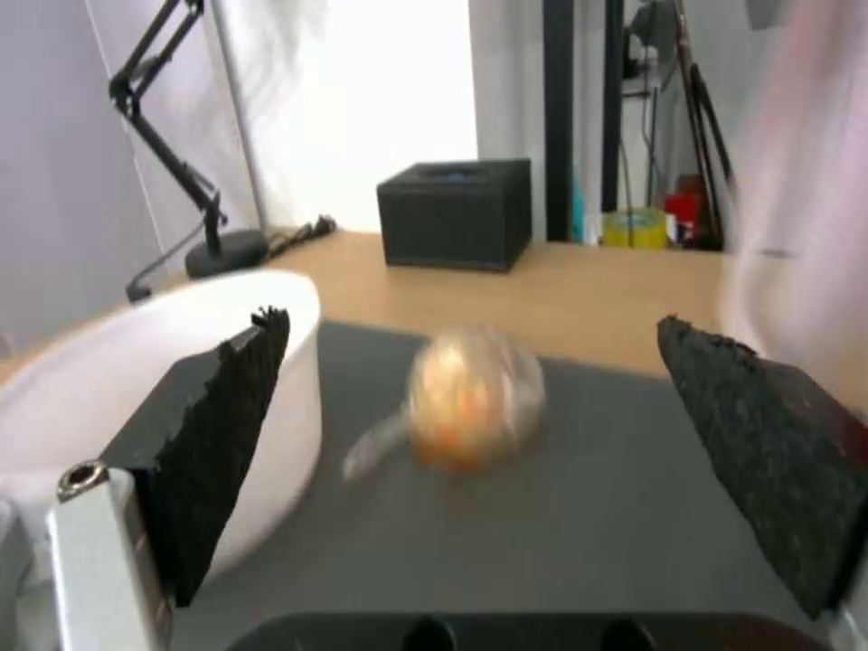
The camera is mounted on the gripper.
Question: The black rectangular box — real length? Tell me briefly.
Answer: Somewhere around 22.5 centimeters.

